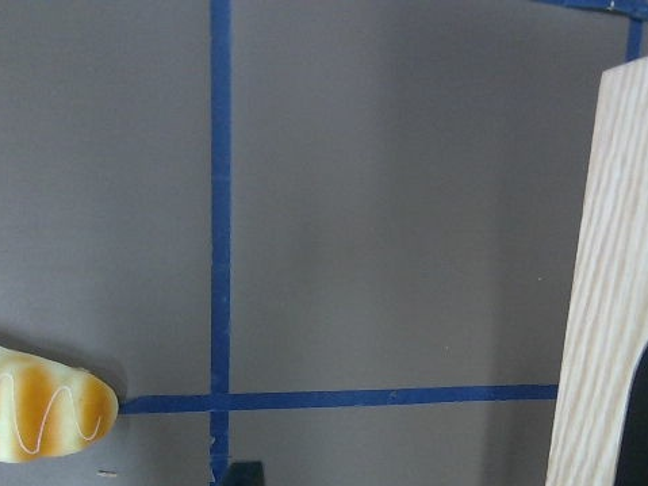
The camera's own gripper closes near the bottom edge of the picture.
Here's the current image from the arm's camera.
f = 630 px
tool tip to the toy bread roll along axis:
0.101 m
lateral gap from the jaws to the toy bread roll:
0.172 m left
